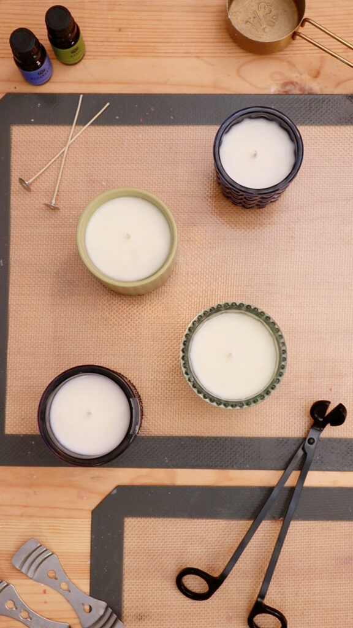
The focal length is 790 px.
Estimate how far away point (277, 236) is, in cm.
65.1
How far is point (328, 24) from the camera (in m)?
0.655
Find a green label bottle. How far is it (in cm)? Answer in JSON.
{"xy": [64, 35], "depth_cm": 62.0}
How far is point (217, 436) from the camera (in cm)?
64.1
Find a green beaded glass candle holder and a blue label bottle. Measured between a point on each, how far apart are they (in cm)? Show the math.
Green beaded glass candle holder: pixel (276, 340), depth ≈ 59.4 cm
Blue label bottle: pixel (30, 56), depth ≈ 62.1 cm
Offset in the image plane ≈ 29.2 cm
Depth offset = 62.1 - 59.4 = 2.7 cm
Total distance = sqrt(offset in the image plane^2 + depth offset^2) = sqrt(29.2^2 + 2.7^2) = 29.3 cm
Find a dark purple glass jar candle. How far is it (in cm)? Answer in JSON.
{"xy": [89, 415], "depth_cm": 60.3}
